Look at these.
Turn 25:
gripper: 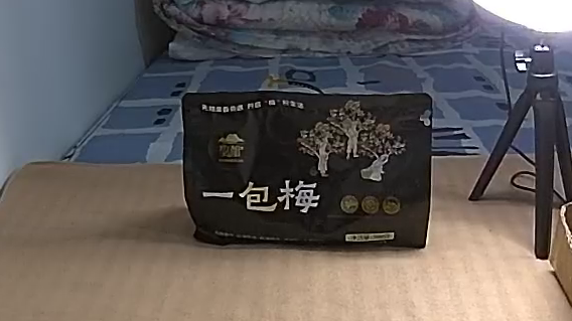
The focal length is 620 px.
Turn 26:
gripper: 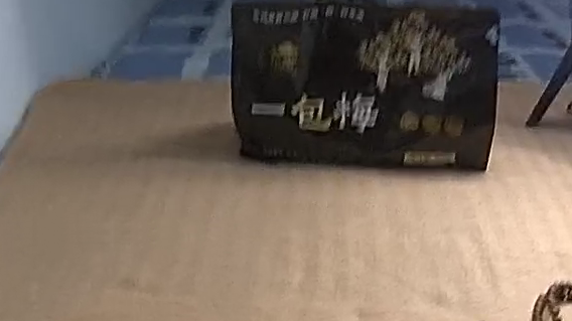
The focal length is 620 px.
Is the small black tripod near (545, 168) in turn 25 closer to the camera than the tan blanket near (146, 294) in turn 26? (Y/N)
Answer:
N.
